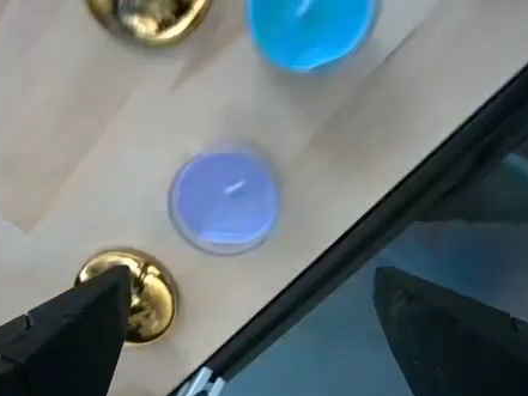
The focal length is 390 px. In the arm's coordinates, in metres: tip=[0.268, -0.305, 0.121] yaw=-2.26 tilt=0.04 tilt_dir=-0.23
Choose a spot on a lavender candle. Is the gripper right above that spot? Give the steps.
Lavender candle: pixel (225, 201)
Spot straight below the gripper: (240, 207)
Offset right in the image ~ -0.008 m
Offset up in the image ~ 0.003 m
Image right, in the arm's axes = (cos(yaw), sin(yaw)) = (cos(-2.26), sin(-2.26)) = (-0.636, -0.772)
Image up, in the arm's axes = (-sin(yaw), cos(yaw)) = (0.772, -0.636)
Move = offset right * image right + offset up * image up = -0.008 * (-0.636, -0.772) + 0.003 * (0.772, -0.636) = (0.007, 0.004) m
Target = tip + move = (0.268, -0.305) + (0.007, 0.004) = (0.275, -0.301) m
Length of the move = sqrt(0.007**2 + 0.004**2) = 0.008 m
Lined up (within 0.02 m)? 0.008 < 0.02, so yes
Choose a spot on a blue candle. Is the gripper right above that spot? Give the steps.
Blue candle: pixel (311, 26)
Spot straight below the gripper: (240, 207)
Offset right in the image ~ 0.027 m
Offset up in the image ~ 0.077 m
Image right, in the arm's axes = (cos(yaw), sin(yaw)) = (cos(-2.26), sin(-2.26)) = (-0.636, -0.772)
Image up, in the arm's axes = (-sin(yaw), cos(yaw)) = (0.772, -0.636)
Move = offset right * image right + offset up * image up = 0.027 * (-0.636, -0.772) + 0.077 * (0.772, -0.636) = (0.042, -0.070) m
Target = tip + move = (0.268, -0.305) + (0.042, -0.070) = (0.310, -0.375) m
Length of the move = sqrt(0.042**2 + (-0.070)**2) = 0.082 m
Lined up (within 0.02 m)? 0.082 >= 0.02, so no
